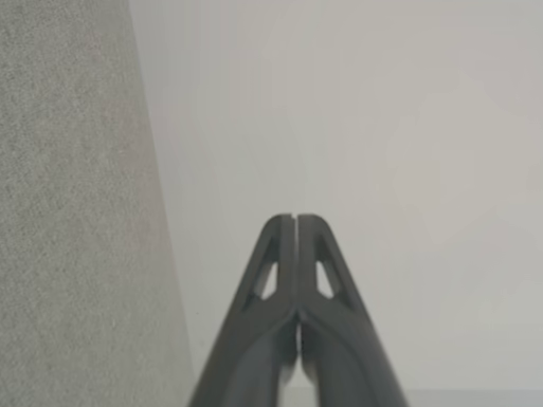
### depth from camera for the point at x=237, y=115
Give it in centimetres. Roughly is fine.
62 centimetres

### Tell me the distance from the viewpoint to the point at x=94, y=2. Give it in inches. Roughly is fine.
13 inches

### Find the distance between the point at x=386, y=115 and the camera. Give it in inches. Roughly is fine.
24 inches

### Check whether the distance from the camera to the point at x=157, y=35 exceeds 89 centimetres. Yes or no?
no

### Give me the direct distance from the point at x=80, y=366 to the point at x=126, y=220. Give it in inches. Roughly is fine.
4 inches

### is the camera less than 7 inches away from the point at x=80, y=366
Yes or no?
no

